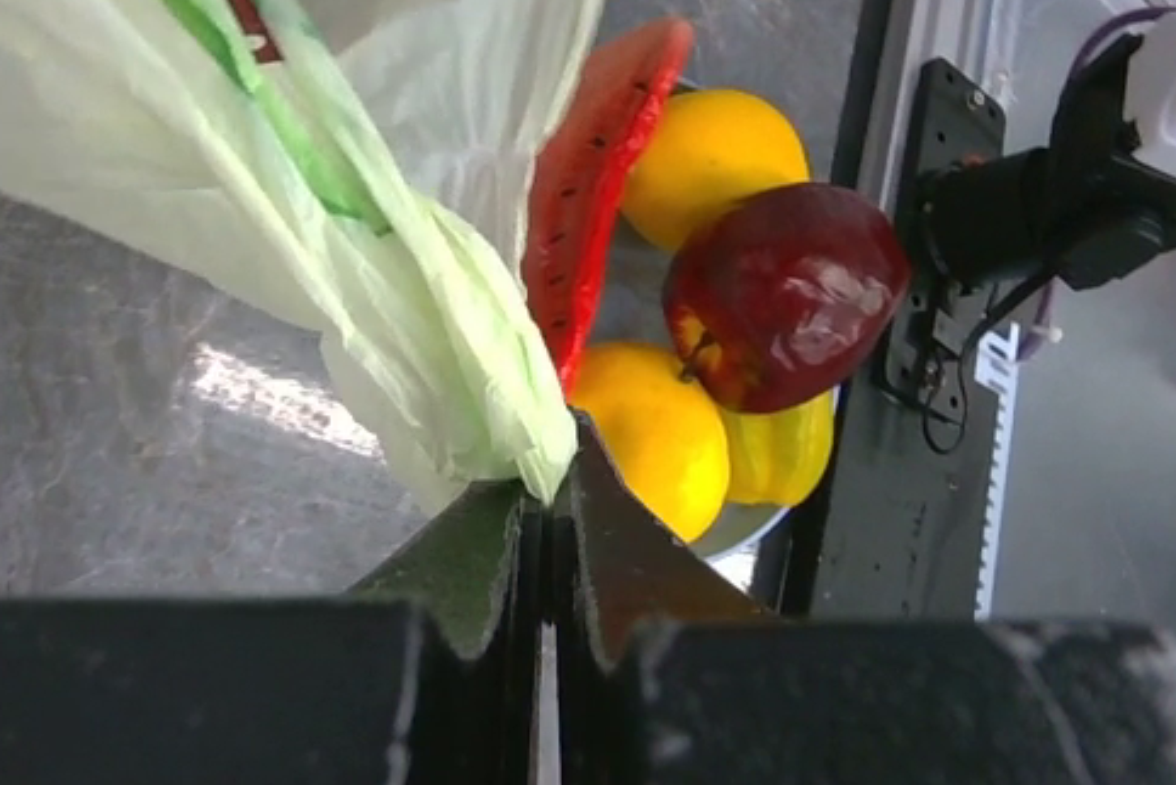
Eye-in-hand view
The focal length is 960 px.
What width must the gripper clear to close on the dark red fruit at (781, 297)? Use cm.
8.4
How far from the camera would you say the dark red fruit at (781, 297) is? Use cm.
30.2
